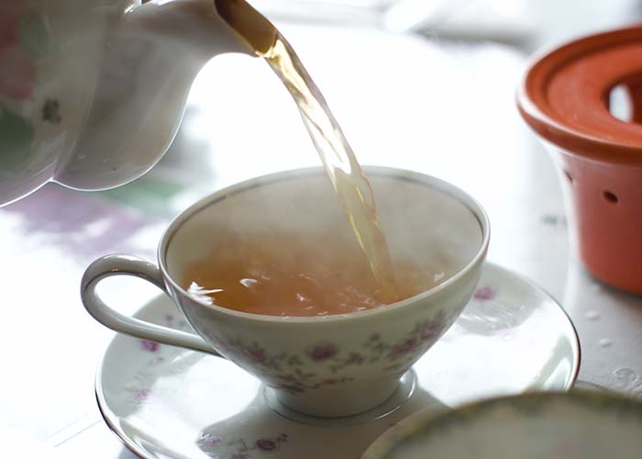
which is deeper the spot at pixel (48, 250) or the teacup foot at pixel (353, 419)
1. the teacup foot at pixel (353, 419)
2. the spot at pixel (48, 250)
2
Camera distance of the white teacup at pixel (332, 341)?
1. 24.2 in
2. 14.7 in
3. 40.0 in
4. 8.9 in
2
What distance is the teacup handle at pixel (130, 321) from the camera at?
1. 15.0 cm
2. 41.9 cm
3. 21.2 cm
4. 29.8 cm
2
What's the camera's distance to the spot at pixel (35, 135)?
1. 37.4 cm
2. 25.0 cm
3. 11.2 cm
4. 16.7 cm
1
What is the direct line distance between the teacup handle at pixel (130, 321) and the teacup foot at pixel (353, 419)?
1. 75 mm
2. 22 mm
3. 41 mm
1
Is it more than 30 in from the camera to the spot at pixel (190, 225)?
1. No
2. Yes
1
